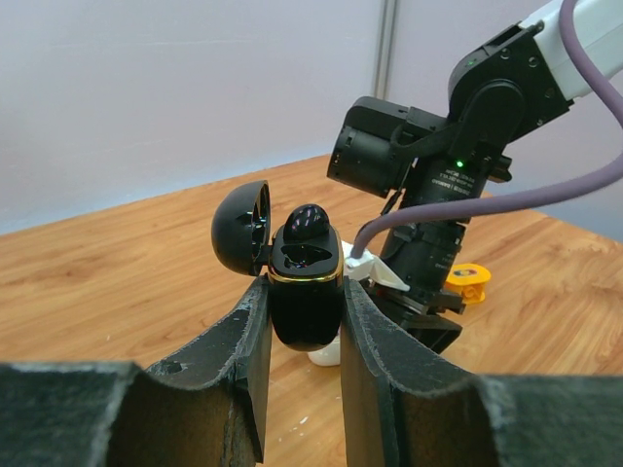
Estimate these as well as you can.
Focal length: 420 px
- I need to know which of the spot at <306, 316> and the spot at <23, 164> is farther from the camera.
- the spot at <23, 164>
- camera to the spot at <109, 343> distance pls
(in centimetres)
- 41.7 cm
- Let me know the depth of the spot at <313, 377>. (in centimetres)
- 7.5 cm
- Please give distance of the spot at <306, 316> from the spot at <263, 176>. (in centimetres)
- 72.4 cm
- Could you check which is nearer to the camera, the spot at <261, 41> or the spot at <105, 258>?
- the spot at <105, 258>
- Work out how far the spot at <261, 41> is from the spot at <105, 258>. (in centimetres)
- 45.8 cm
